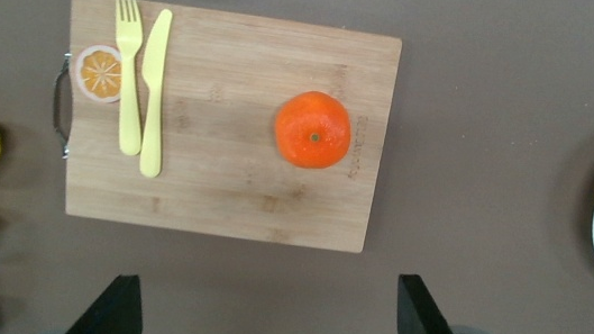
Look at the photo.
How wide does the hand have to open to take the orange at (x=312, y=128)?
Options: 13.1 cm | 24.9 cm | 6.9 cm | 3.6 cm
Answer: 6.9 cm
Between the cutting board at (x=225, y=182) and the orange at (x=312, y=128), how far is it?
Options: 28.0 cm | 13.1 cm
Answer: 13.1 cm
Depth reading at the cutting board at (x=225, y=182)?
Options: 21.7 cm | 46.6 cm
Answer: 46.6 cm
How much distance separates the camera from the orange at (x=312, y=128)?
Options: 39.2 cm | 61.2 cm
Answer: 39.2 cm
